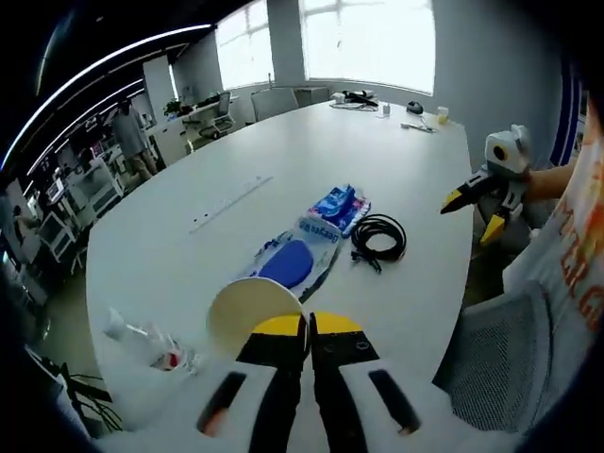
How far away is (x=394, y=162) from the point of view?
61.8cm

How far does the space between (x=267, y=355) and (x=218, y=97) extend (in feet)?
12.239

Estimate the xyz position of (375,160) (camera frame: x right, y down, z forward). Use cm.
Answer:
(22.8, -21.7, 62.8)

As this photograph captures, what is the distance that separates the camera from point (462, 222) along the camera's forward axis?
395mm

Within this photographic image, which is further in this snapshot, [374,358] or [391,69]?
[391,69]

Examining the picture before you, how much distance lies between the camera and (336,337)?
3.41 inches

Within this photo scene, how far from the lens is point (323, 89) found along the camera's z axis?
2107 millimetres

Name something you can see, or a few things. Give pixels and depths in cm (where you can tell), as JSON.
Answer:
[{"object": "white table", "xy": [236, 160], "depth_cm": 69.4}, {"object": "crumpled clear plastic bottle", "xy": [151, 345]}, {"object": "blue pad package", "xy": [293, 260], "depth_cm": 35.0}, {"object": "cream paper cup", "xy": [247, 312], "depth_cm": 12.7}, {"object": "black cable coil", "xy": [378, 238]}, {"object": "blue packet", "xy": [338, 205], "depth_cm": 43.8}]

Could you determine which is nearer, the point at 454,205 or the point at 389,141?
the point at 454,205

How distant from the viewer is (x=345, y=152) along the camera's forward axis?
681 millimetres

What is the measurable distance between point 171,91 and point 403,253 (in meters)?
6.260

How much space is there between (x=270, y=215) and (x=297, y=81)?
2.957 m

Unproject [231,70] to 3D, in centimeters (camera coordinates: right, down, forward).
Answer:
(-161.2, -325.8, 303.1)

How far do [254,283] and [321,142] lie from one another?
28.96 inches

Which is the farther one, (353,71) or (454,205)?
(353,71)

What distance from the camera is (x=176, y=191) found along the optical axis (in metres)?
0.590

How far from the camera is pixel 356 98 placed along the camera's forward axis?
1.384m

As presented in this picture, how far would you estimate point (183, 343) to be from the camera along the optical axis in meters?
0.245
